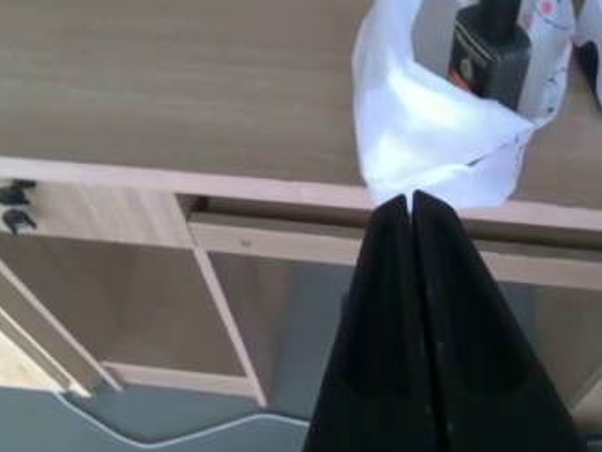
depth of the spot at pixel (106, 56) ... 0.600 metres.
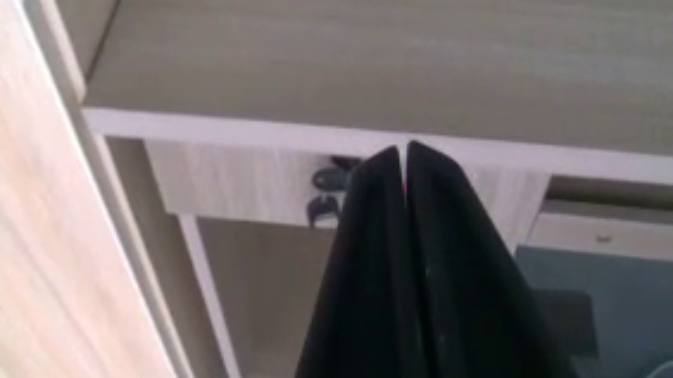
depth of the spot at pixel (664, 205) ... 0.586 metres.
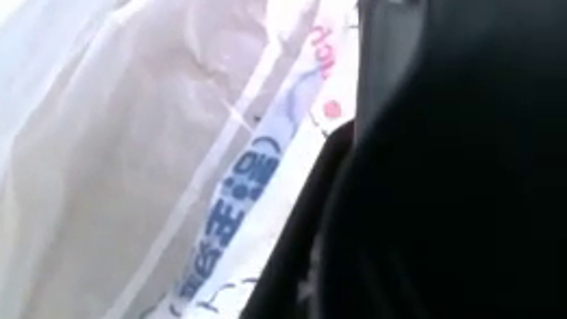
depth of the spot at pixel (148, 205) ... 0.437 metres.
